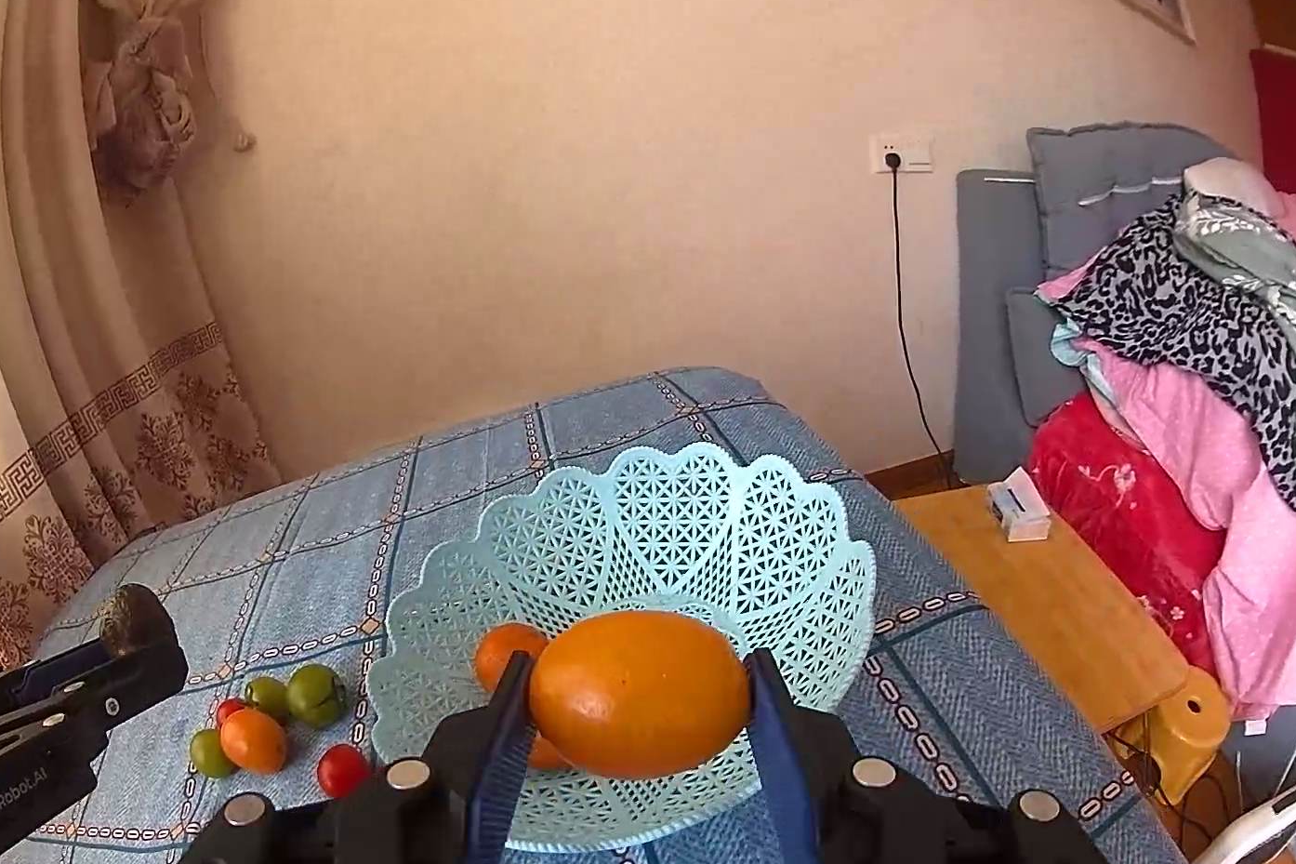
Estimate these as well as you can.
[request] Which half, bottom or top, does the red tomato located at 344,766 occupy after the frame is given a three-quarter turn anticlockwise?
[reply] top
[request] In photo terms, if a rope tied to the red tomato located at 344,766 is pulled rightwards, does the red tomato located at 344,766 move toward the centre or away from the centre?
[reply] toward the centre
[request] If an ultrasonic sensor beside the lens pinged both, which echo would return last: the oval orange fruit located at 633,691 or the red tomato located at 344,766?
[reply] the red tomato
